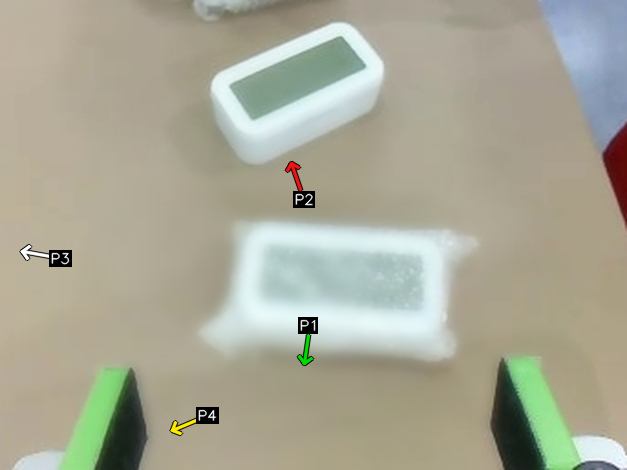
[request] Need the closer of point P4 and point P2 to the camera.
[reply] point P4
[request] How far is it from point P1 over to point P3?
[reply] 23.8 centimetres
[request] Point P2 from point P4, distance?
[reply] 23.1 centimetres
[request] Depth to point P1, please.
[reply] 47.2 centimetres
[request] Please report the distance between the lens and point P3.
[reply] 49.6 centimetres
